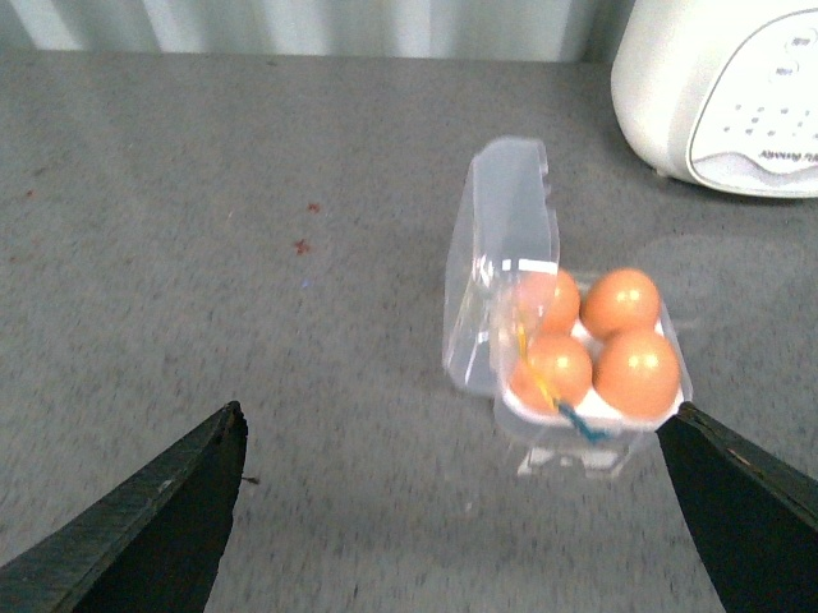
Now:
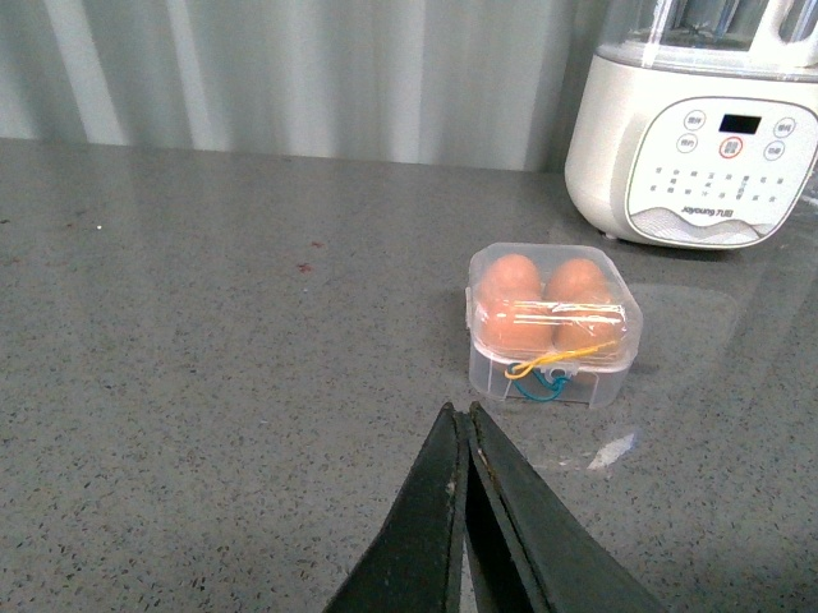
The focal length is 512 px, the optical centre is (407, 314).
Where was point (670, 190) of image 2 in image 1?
[748, 132]
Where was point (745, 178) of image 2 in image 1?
out of view
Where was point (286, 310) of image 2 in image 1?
[285, 318]
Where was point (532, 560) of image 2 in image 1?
on the gripper
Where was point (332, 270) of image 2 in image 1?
[335, 248]
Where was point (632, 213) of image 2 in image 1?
[694, 159]
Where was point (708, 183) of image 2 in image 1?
[800, 122]
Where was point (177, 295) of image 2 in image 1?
[161, 301]
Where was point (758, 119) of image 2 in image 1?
out of view
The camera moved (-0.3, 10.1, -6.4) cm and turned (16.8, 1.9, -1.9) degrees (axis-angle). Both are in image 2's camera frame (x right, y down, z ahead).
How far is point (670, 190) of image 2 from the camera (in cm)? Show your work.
Same point in image 1: (748, 132)
Lens distortion: small
Corrected for the turn = (748, 132) rotated by (-16.8, -1.9, 1.9) degrees = (710, 301)
Parallax in y = 301 - 190 = 111 px
Pixels from centre = 301 - 314 = -13 px
Depth = (focal length * move down - pixels from centre * move ahead) / parallax = (512 * 10.1 - (-13) * (-6.4)) / 111 = (5171.2 - 83.2) / 111 = 5088 / 111 = 45.8 cm
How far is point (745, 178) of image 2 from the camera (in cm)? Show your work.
Same point in image 1: out of view, so can't triangulate
Depth by eye ~ 44.8 cm
